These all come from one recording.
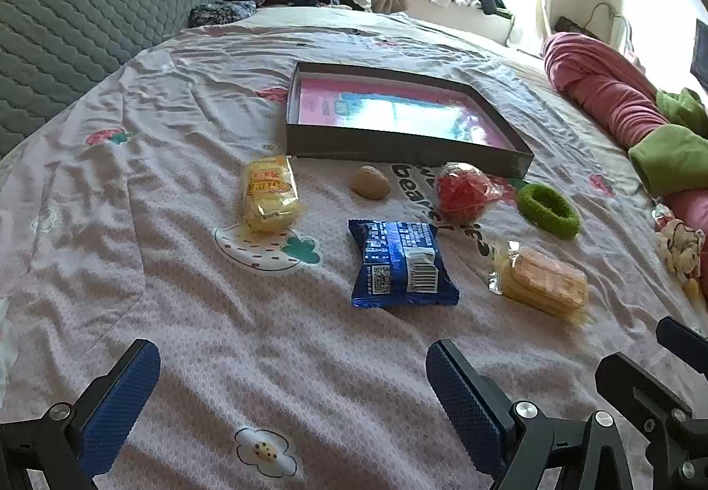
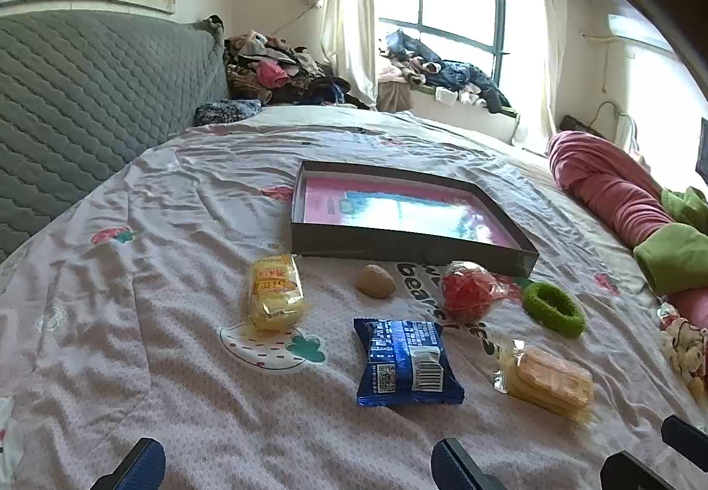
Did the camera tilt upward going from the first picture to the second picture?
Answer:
yes
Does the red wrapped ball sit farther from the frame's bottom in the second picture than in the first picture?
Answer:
no
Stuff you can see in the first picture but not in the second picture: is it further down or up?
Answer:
down
